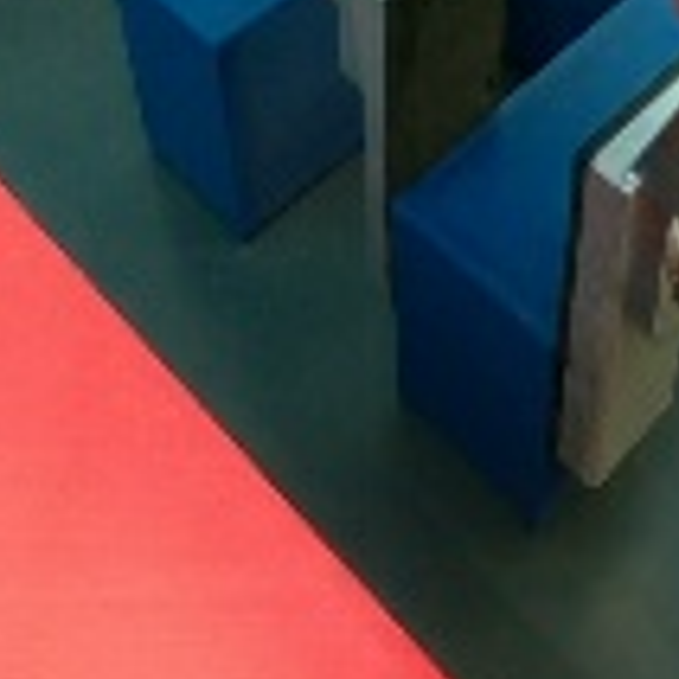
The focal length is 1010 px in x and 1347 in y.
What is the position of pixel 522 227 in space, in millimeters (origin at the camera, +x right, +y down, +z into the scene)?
(26, -12, 144)

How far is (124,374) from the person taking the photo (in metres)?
0.096

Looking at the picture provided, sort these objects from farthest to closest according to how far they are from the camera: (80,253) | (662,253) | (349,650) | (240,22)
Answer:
(80,253), (240,22), (662,253), (349,650)

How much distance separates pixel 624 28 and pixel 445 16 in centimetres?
4.2

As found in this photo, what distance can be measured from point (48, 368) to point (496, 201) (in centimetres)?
7.6

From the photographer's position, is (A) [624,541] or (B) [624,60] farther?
(B) [624,60]

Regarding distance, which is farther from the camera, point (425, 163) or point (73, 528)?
point (425, 163)

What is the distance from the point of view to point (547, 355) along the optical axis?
13.2 cm

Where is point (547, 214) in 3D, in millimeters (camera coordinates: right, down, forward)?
(30, -13, 145)

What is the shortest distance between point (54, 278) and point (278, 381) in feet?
0.223

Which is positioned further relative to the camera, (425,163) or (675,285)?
(425,163)

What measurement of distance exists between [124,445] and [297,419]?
0.241 ft

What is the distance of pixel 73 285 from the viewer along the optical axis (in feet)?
0.337

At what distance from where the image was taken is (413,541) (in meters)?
0.149

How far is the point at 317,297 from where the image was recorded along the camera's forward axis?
17.8cm

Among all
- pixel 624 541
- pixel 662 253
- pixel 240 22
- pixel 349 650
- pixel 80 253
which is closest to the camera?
pixel 349 650

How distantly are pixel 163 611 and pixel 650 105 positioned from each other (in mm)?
80

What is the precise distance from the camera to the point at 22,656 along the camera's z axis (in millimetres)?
80

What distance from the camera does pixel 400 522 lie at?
151mm

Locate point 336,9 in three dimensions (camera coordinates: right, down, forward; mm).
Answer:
(0, -42, 181)

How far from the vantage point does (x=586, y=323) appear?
132 mm

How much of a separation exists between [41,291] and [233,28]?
0.245 feet

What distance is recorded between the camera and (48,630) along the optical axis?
0.081 metres
